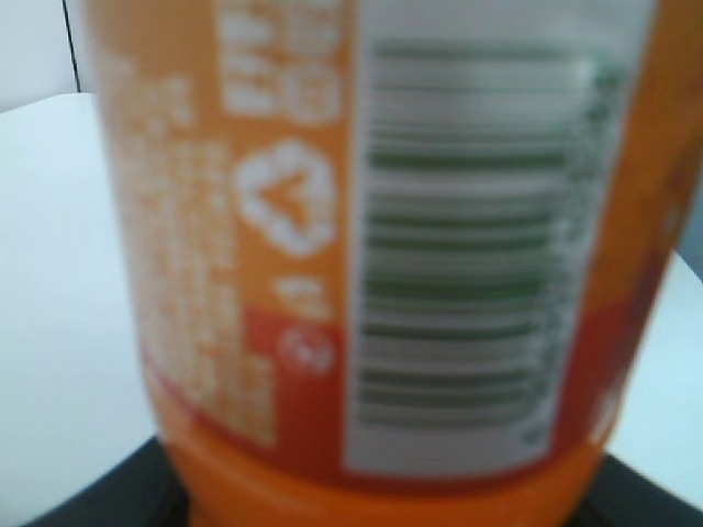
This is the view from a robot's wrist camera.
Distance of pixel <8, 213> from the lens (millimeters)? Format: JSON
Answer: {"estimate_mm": 342}
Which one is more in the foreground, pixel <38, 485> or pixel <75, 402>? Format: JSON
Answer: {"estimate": "pixel <38, 485>"}
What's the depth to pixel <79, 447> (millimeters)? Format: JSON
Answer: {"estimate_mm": 188}
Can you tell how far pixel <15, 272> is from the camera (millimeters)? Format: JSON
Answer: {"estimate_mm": 283}
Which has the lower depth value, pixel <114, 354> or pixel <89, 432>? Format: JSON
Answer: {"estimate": "pixel <89, 432>"}
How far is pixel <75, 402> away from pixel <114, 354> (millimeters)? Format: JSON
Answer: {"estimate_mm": 29}
